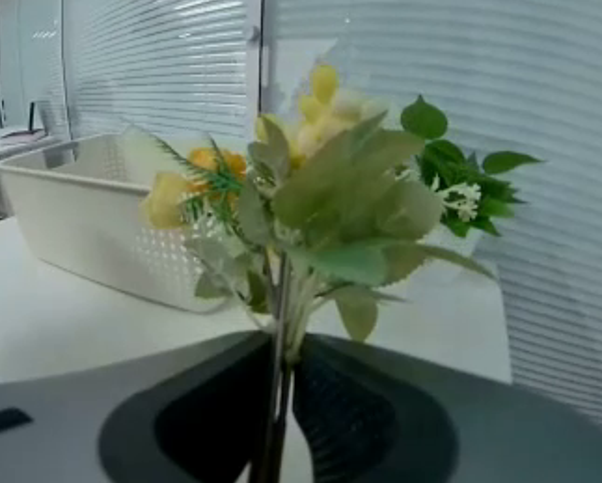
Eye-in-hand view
<question>How far is the point at (81, 165) to the point at (129, 56), in metres?</question>
<answer>0.467 m</answer>
<question>Farther one, the point at (129, 56) or the point at (476, 118)?</question>
<answer>the point at (129, 56)</answer>
<question>Who's farther from the camera here, the point at (429, 114) or the point at (81, 165)?</question>
<answer>the point at (81, 165)</answer>
<question>Distance of the point at (414, 351) from the lens, in metres?</question>
<answer>0.269 m</answer>
<question>Which is nearer to us in this shot, the point at (293, 73) or the point at (429, 312)?</question>
<answer>the point at (429, 312)</answer>
